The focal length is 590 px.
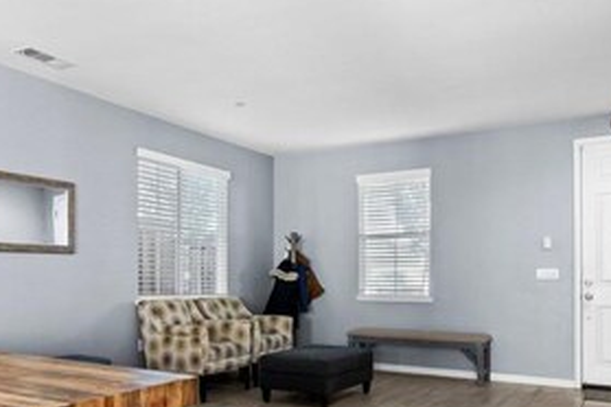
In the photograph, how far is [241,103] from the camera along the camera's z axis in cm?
548

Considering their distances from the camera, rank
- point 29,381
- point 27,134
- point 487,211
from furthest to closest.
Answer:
point 487,211 > point 27,134 > point 29,381

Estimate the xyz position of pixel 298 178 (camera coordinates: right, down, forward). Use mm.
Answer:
(-121, -281, 7568)

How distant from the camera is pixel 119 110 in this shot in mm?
5415

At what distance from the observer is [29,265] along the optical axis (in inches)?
174

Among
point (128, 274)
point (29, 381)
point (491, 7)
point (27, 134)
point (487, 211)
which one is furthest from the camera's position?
point (487, 211)

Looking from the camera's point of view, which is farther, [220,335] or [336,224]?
[336,224]

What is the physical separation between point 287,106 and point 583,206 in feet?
9.94

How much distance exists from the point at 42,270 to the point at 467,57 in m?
3.57

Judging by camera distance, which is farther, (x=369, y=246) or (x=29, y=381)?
(x=369, y=246)

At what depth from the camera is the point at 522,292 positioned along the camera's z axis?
618 cm

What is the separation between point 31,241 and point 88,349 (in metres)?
1.05

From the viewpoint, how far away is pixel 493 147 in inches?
257

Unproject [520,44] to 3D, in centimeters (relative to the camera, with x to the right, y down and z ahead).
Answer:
(141, -103, 427)

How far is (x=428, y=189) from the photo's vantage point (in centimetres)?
680

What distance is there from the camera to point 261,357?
5.08 m

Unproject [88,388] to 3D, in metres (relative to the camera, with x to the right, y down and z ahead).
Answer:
(-0.61, 0.52, 1.55)

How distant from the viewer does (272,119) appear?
5.99 meters

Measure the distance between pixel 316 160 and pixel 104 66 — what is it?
3.46 meters

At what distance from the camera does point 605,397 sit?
5367mm

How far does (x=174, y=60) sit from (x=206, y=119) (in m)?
1.59

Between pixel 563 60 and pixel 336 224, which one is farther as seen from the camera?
pixel 336 224

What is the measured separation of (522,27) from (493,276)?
10.0ft
